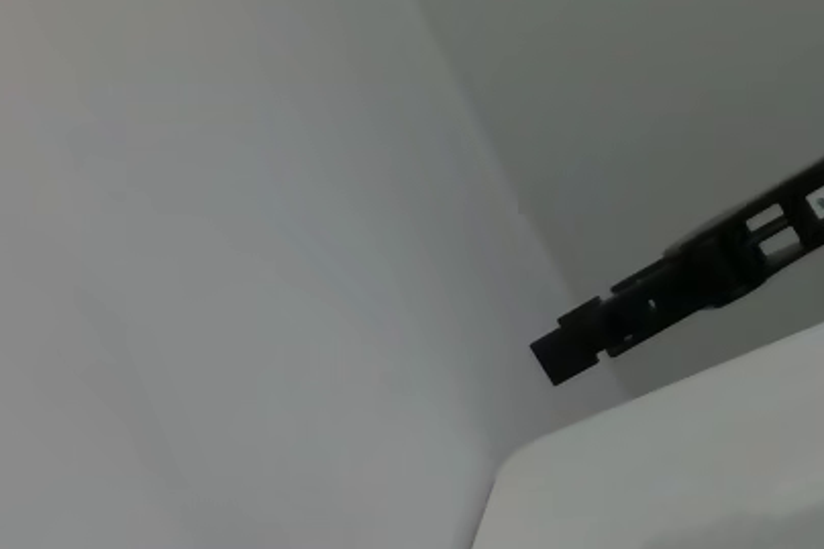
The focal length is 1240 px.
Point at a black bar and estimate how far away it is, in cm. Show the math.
Pixel: (716, 260)
Endpoints: (714, 219), (754, 288)
Size in pixels = √((754 - 714)² + (288 - 219)²) = 80 px
Physical size ≈ 2.9 cm
Distance from the camera = focal length × physical size / size in pixels = 1240 × 2.9 / 80 = 45.0 cm
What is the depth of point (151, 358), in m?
0.508
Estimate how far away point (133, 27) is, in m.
0.576
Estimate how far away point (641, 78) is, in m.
0.869
